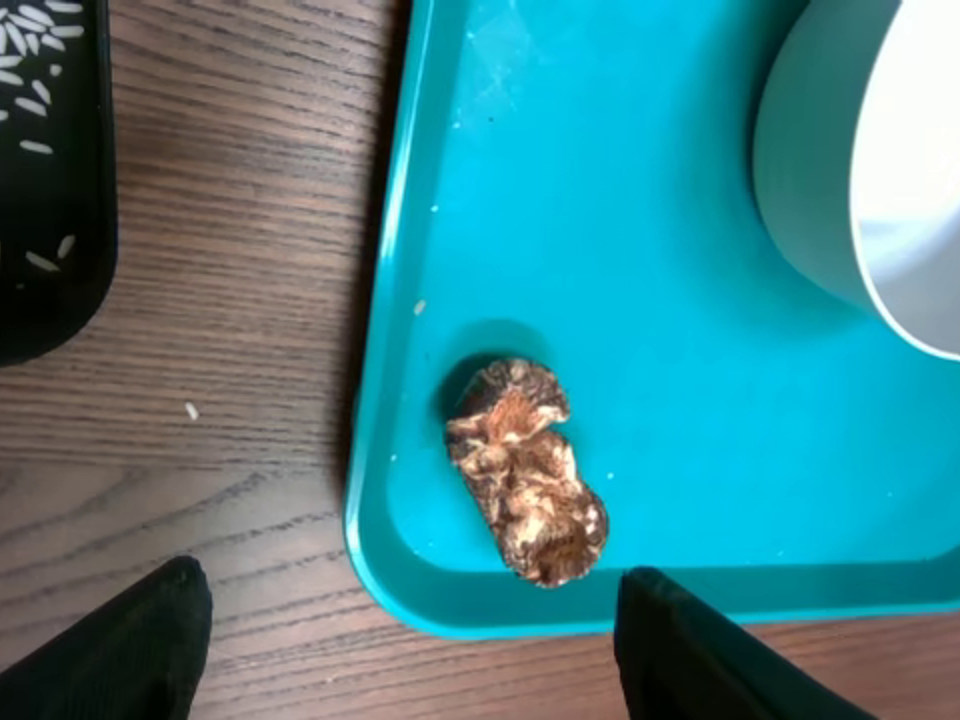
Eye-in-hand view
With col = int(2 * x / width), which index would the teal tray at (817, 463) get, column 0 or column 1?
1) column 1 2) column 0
1
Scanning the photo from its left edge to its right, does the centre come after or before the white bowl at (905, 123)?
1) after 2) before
2
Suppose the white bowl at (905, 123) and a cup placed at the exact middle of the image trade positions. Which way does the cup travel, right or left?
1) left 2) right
2
